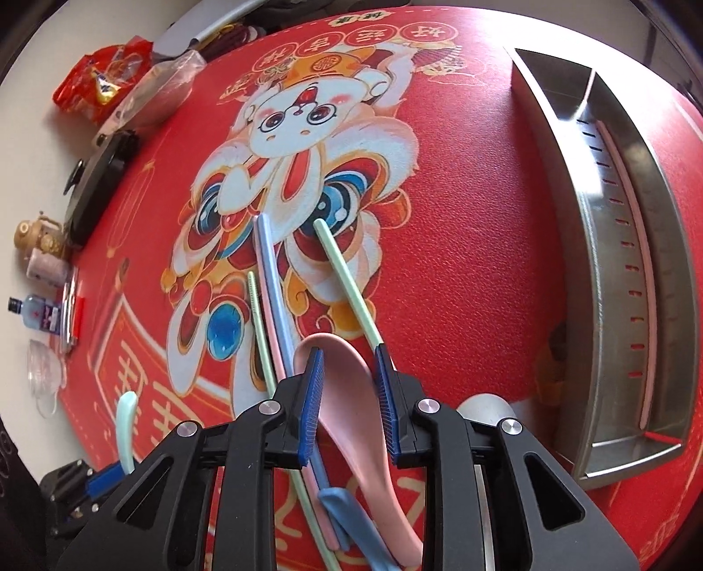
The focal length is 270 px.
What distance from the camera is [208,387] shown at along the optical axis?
164mm

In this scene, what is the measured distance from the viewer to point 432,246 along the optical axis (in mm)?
141

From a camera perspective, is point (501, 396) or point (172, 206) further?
point (172, 206)

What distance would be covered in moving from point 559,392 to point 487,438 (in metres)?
0.073

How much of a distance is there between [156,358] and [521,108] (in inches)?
14.34

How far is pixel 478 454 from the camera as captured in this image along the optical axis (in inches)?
2.50

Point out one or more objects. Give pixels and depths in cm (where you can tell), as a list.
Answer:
- small bottle [40,312]
- steel utensil tray [615,264]
- pink spoon [352,395]: 12.7 cm

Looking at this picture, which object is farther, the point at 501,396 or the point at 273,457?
the point at 501,396

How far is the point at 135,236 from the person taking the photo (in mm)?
252

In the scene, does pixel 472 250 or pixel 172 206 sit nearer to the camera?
pixel 472 250

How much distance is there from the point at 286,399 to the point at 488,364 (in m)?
0.095

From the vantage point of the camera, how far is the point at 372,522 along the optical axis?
0.352 feet

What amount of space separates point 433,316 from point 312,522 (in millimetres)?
140

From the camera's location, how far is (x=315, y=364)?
0.107 m

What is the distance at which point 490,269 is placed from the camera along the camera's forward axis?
0.420 ft

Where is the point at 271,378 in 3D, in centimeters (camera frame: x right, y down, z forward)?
(-4.4, 5.0, 14.9)

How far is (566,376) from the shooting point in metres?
0.099

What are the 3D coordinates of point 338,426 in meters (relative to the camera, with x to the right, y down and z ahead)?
(-0.004, 0.068, 0.126)
